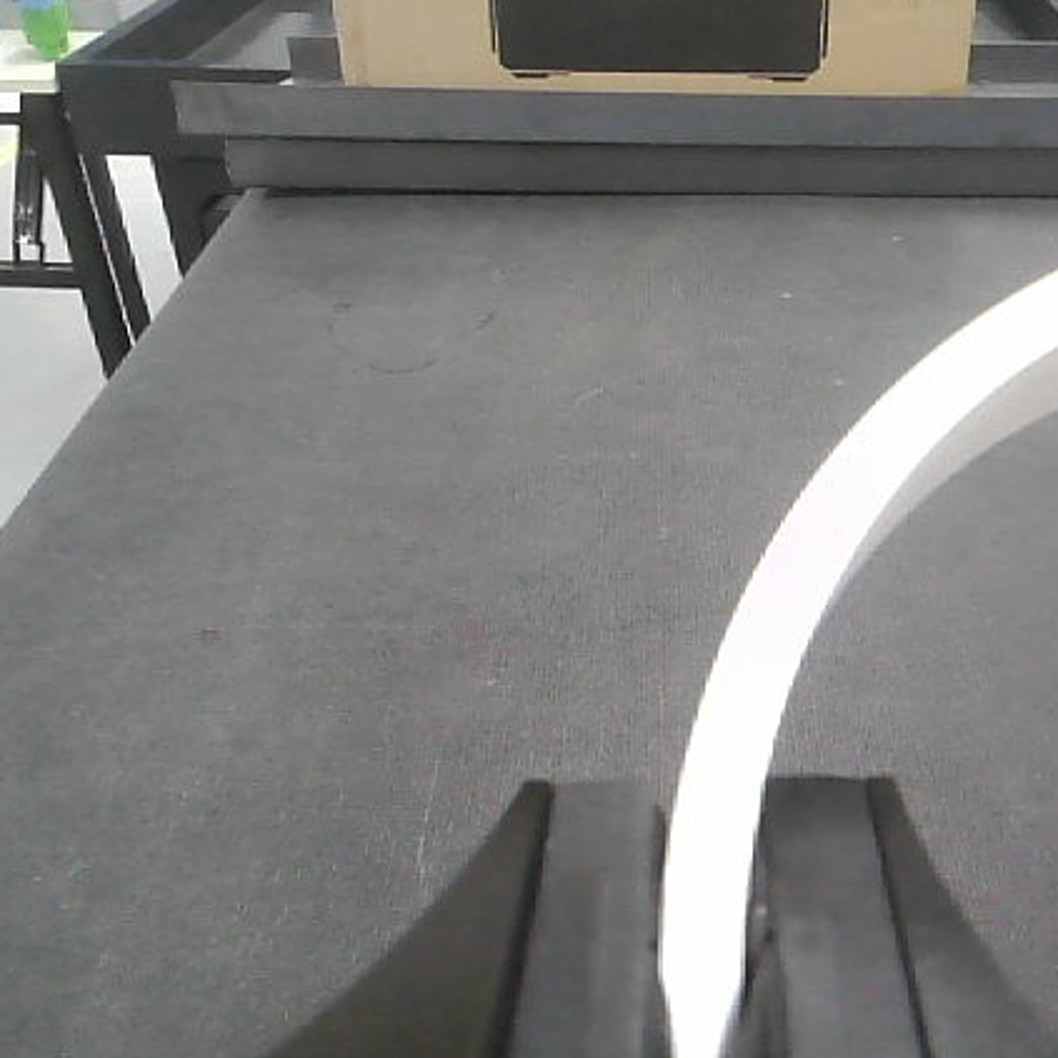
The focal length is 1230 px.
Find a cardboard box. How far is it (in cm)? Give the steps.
Location: (709, 28)
Edges: (338, 30), (971, 30)
Apparent size = 971 − 338 = 633 px
True size ≈ 46.2 cm
Distance from the camera = focal length × true size / apparent size = 1230 × 46.2 / 633 = 89.8 cm
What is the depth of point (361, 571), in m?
0.577
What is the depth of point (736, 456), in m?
0.659
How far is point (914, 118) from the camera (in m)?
0.922
